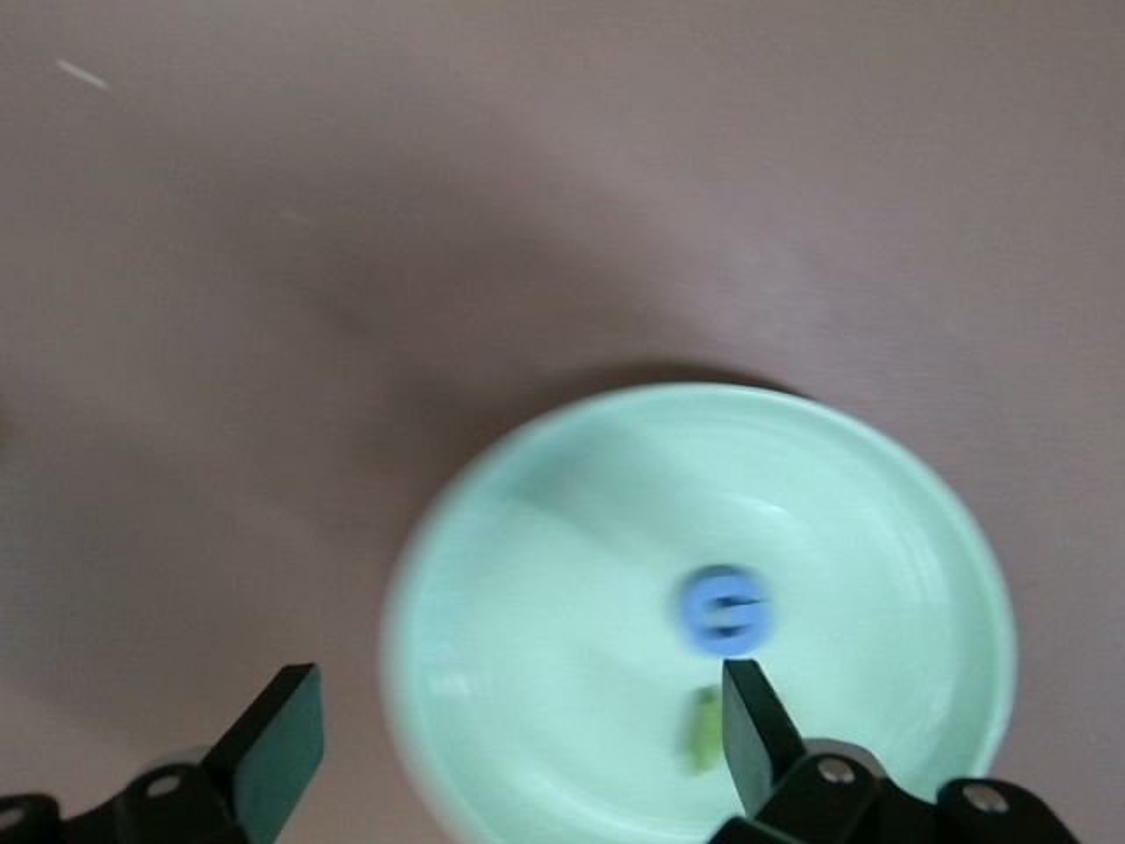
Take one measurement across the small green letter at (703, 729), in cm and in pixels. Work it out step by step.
Physical size ~ 3.0 cm
Edge pixels: (703, 688), (703, 771)
Size in pixels = 771 - 688 = 83 px
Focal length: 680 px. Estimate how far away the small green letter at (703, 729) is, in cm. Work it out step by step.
Distance from the camera = focal length * physical size / size in pixels = 680 * 3.0 / 83 = 24.6 cm
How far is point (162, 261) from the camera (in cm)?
22.6
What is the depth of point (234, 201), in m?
0.220
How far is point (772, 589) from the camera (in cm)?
23.1
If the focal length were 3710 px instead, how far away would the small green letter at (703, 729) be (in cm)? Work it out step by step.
Distance from the camera = focal length * physical size / size in pixels = 3710 * 3.0 / 83 = 134.1 cm
